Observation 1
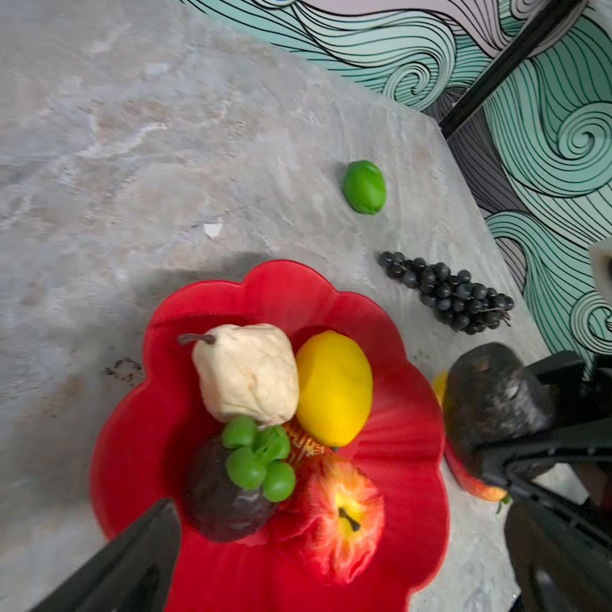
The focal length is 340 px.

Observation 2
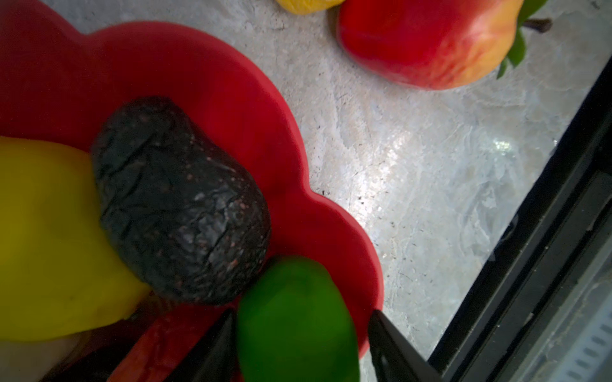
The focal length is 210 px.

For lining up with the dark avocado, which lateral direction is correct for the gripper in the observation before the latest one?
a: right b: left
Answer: a
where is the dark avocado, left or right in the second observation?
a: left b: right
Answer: a
